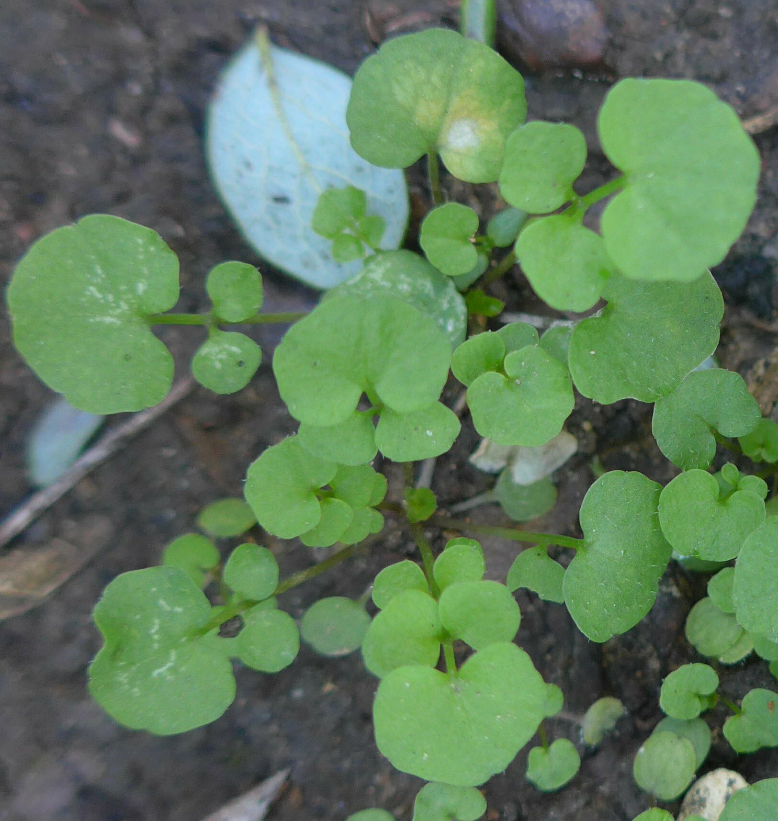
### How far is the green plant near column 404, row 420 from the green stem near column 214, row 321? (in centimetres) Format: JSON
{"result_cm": 1.6}

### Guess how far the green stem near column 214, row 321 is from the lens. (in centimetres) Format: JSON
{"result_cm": 6.9}

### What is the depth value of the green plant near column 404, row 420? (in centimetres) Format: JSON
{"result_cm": 6.5}

